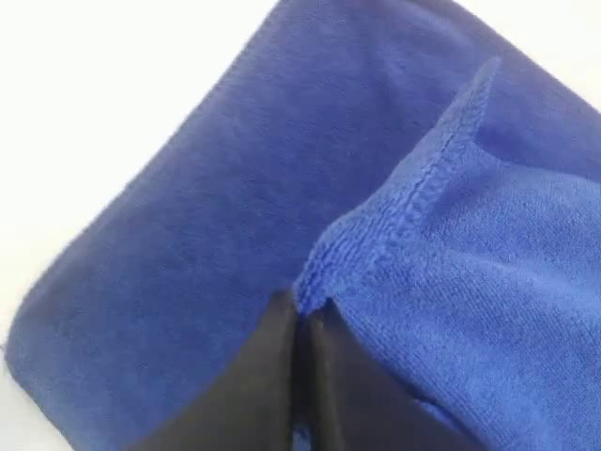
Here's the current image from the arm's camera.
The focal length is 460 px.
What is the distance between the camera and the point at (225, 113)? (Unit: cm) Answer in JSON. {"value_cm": 24.8}
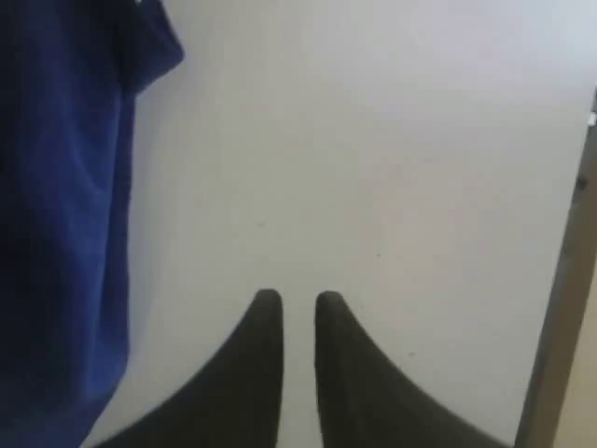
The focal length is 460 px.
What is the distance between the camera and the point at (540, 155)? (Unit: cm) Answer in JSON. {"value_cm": 36.5}
